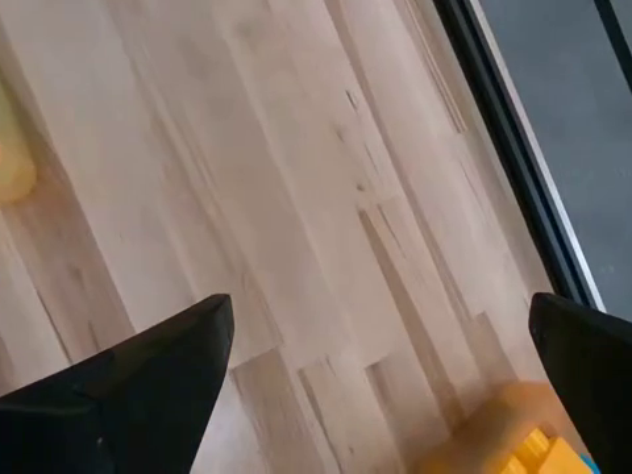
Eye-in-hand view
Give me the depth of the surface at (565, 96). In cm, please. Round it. About 144 centimetres
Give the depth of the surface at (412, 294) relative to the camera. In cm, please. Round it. About 34 centimetres
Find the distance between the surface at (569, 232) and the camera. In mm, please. About 358 millimetres
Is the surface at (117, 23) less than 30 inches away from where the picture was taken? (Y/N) Y
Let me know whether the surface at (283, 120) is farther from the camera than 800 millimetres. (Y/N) N
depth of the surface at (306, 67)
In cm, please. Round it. About 34 centimetres
